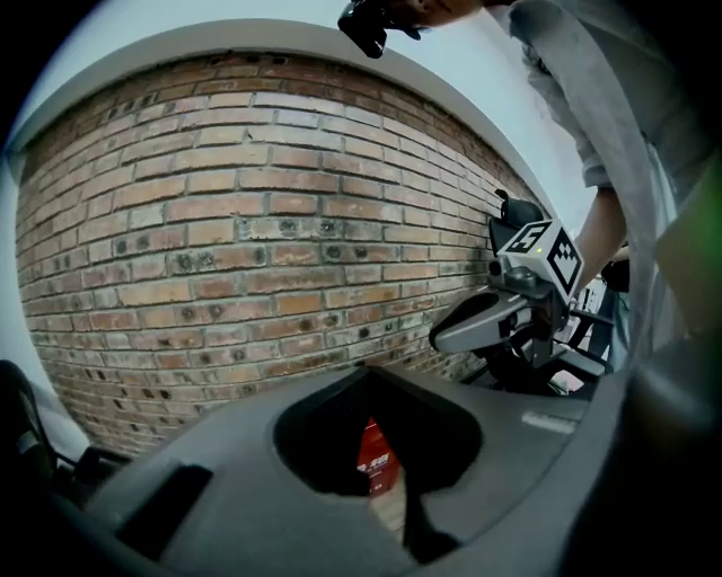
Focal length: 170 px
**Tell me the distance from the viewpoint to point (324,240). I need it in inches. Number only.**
16.1

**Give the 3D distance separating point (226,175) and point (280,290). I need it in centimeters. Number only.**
29.7

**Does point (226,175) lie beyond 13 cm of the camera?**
Yes.

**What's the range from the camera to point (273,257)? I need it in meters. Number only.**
0.360

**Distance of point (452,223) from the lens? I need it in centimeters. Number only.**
59.4

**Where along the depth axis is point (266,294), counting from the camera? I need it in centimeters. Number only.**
36.9

